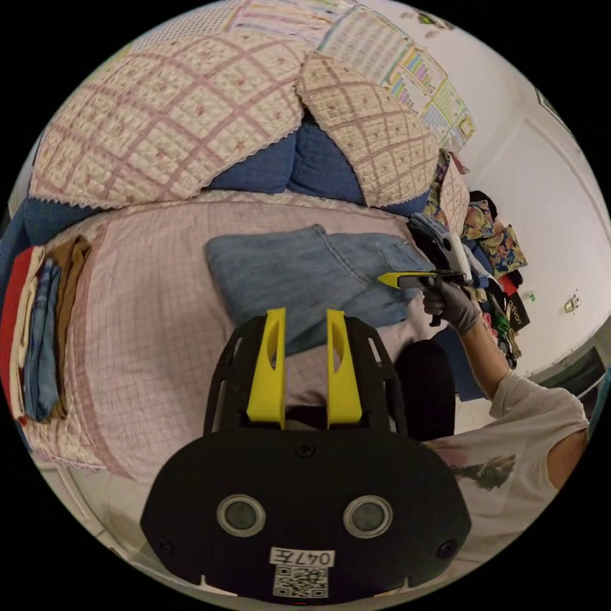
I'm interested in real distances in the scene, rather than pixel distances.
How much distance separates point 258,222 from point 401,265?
52.3 centimetres

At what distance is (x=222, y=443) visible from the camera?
46 mm

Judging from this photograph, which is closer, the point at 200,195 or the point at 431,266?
the point at 200,195

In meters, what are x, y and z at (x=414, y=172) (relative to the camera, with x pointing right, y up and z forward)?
(0.593, 0.770, 0.707)

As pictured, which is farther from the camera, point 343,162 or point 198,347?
point 343,162

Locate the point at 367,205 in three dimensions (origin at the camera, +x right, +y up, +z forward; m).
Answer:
(0.299, 0.529, 0.780)

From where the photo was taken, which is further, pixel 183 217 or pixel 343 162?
pixel 343 162

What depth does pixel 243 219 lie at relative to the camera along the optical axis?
0.439 meters

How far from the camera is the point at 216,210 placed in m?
0.423

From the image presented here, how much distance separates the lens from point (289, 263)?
0.398m

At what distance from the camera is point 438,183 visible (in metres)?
0.936

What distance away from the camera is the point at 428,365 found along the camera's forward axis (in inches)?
14.83

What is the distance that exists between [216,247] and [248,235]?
9.0 cm

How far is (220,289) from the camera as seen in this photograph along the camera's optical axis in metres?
0.334

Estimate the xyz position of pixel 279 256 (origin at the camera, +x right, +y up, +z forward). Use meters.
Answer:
(-0.065, 0.127, 0.397)

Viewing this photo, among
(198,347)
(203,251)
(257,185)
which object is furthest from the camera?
(257,185)

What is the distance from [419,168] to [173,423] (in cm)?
140.0

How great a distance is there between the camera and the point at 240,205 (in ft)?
1.541

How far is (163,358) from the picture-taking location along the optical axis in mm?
240

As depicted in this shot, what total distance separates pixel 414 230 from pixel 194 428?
3.610ft

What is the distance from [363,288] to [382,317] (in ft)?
0.307

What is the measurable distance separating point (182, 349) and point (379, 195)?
96.0cm

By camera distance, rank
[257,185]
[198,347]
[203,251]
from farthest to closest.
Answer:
[257,185], [203,251], [198,347]
